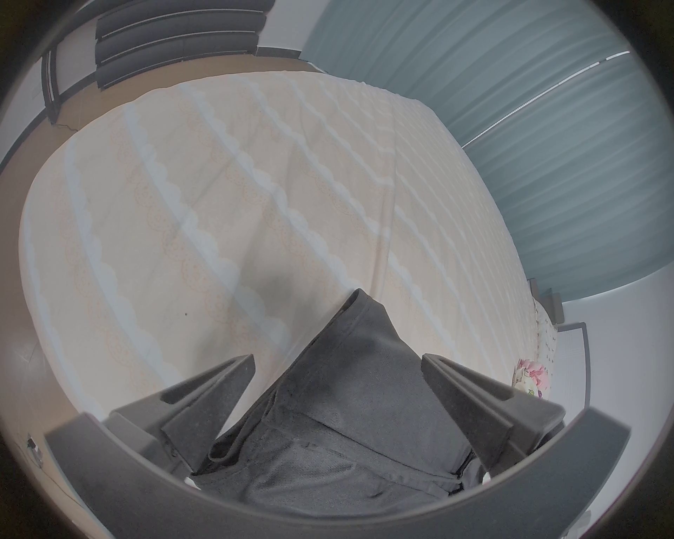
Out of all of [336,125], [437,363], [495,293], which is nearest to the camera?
[437,363]

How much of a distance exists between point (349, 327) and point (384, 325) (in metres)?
0.040

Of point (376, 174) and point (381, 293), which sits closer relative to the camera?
point (381, 293)

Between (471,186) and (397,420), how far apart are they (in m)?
0.776

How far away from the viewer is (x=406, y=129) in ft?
1.267

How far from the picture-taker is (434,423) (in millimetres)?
171

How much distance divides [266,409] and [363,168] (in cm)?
28.5

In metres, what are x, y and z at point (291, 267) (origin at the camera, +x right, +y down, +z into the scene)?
(-0.037, -0.001, 0.147)

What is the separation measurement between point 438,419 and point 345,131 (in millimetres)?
434

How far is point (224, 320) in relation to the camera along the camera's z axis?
11.2cm

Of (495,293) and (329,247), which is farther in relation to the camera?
(495,293)

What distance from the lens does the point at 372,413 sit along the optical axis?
0.434 ft

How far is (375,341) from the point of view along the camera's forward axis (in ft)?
0.500

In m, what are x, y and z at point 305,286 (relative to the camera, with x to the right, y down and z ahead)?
(-0.025, 0.014, 0.149)

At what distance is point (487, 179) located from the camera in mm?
995

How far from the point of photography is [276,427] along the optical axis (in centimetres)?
9.6

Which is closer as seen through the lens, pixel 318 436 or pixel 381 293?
pixel 318 436

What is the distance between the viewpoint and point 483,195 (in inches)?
25.74

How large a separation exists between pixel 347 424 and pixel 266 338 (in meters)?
0.095

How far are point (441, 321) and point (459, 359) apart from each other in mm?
84

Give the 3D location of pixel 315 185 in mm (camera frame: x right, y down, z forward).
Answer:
(-23, -89, 184)

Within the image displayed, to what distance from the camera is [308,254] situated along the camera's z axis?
0.158 meters

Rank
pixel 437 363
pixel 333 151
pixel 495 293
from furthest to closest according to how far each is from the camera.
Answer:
pixel 495 293, pixel 333 151, pixel 437 363
